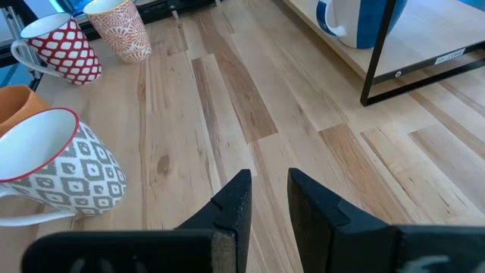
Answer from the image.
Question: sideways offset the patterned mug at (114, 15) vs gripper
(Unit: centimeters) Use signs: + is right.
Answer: -23.7

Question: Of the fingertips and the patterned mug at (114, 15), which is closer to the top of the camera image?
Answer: the patterned mug at (114, 15)

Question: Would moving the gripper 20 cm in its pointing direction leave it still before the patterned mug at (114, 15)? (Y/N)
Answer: Y

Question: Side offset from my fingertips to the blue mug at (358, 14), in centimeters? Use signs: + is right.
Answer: 11.5

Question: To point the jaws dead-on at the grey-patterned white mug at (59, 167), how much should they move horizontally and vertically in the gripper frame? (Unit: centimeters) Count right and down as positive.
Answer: -17.4, 4.3

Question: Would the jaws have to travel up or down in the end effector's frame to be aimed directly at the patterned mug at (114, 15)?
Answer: up

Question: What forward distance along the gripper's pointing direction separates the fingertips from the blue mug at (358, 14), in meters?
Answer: 0.213

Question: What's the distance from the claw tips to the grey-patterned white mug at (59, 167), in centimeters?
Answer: 20.2

